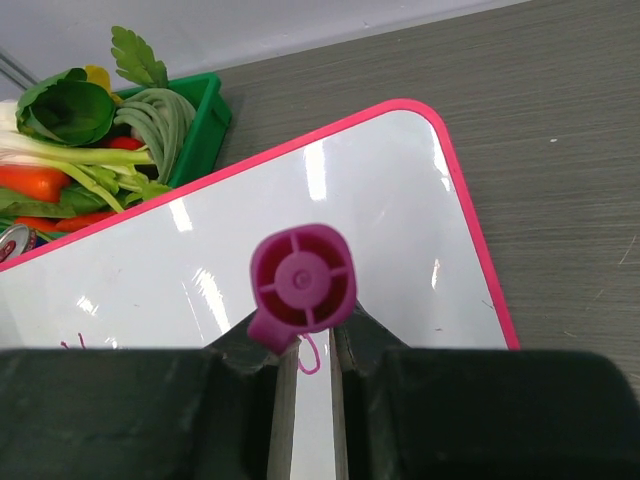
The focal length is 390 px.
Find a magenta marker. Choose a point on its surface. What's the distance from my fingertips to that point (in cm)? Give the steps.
Where the fingertips would meet: pixel (314, 287), depth ≈ 14.9 cm
Magenta marker: pixel (303, 275), depth ≈ 6.7 cm
Ahead = object depth − fingertip depth = 6.7 − 14.9 = -8.2 cm
Right of the fingertips ≈ 0.0 cm
Down from the fingertips ≈ -1.2 cm
Total distance = √(ahead² + right² + down²) = √((-8.2)² + 0.0² + (-1.2)²) = 8.3 cm
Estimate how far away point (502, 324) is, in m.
0.20
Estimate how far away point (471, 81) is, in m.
0.42
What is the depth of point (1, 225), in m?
0.54
